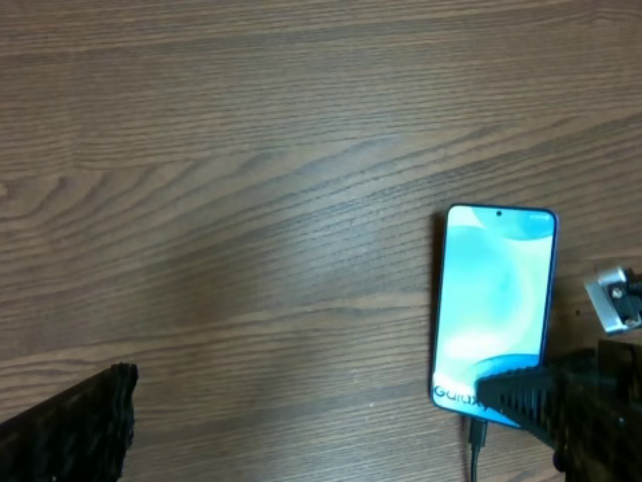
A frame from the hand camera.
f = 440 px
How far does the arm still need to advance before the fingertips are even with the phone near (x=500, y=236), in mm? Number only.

219

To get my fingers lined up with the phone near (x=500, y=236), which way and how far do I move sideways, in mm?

right: 112

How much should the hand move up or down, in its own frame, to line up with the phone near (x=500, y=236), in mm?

down: 65

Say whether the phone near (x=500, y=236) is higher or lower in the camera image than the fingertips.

higher

